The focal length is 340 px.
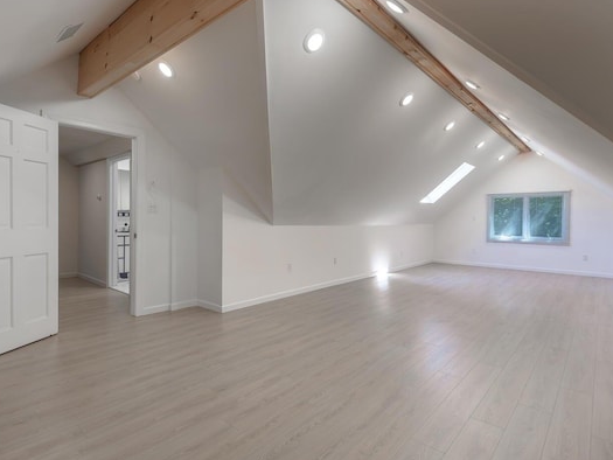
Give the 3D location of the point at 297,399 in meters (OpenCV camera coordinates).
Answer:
(-0.06, 1.05, 2.12)

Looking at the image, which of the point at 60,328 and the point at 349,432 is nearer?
the point at 349,432

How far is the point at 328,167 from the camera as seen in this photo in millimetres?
3887

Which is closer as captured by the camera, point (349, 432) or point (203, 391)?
point (349, 432)

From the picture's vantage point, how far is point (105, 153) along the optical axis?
5.48 meters

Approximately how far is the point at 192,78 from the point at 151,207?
164cm

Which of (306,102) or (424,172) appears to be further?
(424,172)

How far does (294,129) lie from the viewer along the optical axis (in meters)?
3.06

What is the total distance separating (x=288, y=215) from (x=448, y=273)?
407cm

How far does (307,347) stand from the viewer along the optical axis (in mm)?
2968

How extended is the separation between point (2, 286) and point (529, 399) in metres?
3.89

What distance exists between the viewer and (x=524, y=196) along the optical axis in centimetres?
731

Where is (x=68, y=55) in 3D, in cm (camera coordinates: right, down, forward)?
(-215, -158, 312)

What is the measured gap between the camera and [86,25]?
243 cm

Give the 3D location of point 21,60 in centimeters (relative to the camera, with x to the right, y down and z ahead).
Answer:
(-208, -124, 252)

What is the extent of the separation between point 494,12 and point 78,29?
2.67 metres

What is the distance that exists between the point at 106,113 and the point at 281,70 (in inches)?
84.9

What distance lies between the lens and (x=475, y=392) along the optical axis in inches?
86.3

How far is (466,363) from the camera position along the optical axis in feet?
8.63

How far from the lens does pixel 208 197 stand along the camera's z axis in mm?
4145

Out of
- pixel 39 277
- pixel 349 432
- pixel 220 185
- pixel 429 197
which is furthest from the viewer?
pixel 429 197

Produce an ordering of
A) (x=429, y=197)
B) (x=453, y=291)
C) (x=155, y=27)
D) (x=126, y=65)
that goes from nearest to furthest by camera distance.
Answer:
(x=155, y=27) → (x=126, y=65) → (x=453, y=291) → (x=429, y=197)

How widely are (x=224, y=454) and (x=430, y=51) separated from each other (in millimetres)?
3349
